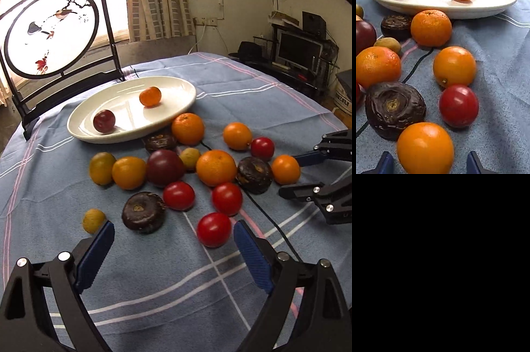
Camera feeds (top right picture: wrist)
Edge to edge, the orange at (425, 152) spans 1.5 in.
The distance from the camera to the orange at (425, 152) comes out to 4.0 in.
